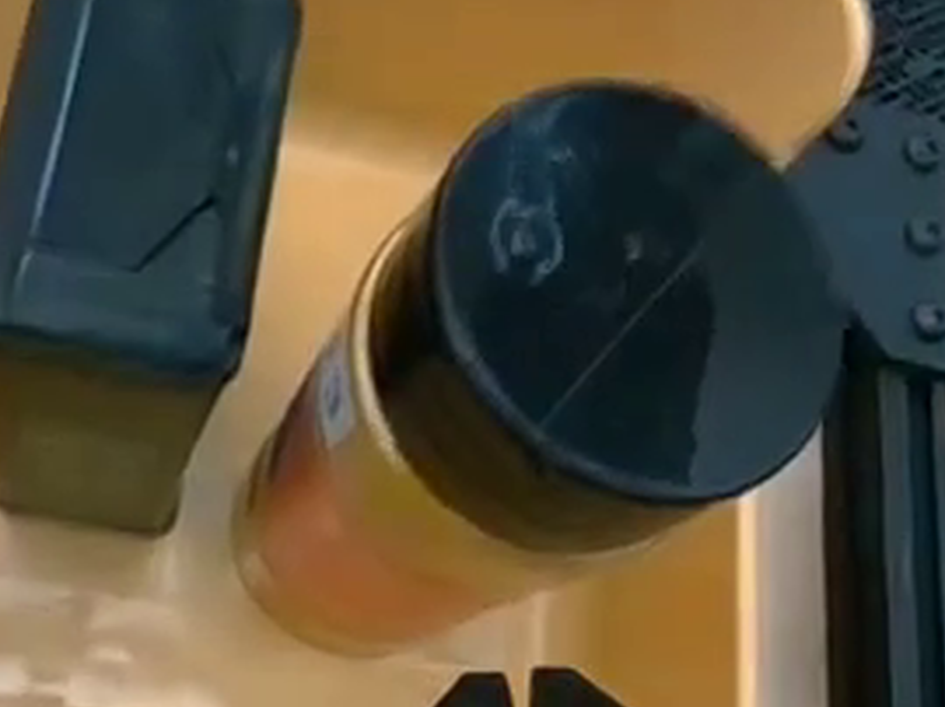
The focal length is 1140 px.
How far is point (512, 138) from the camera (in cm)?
10.8
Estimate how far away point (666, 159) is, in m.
0.112
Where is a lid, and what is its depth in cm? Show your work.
Position in the image: (645, 316)
Edge pixels: (501, 112), (772, 474)
Span in the image = √((772 - 501)² + (474 - 112)²) = 452 px
True span ≈ 4.3 cm
Distance from the camera = focal length · true span / span in the image = 1140 · 4.3 / 452 = 10.8 cm
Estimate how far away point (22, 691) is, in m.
0.183
